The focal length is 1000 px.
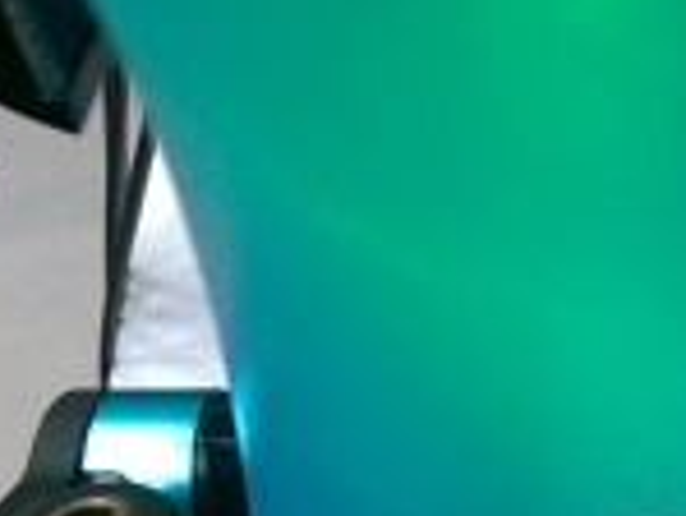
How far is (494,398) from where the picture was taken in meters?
0.050

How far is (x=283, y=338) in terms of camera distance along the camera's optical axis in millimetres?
57

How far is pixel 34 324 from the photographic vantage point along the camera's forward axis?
4.479 feet

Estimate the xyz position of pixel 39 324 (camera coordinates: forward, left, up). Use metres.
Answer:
(1.364, 0.389, -0.088)

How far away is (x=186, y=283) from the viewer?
348 millimetres

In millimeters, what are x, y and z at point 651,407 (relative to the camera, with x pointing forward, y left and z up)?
(48, -15, -7)

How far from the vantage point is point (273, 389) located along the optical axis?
0.198 feet

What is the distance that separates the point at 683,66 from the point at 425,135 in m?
0.012

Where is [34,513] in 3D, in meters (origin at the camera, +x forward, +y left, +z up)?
(0.076, 0.022, -0.019)

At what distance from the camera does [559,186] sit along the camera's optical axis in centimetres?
4.4

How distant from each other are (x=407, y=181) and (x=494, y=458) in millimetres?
16

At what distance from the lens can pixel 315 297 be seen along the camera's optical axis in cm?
5.4

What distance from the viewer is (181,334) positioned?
33.1 centimetres

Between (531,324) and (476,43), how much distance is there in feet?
0.045

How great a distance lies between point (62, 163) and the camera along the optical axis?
1644 mm
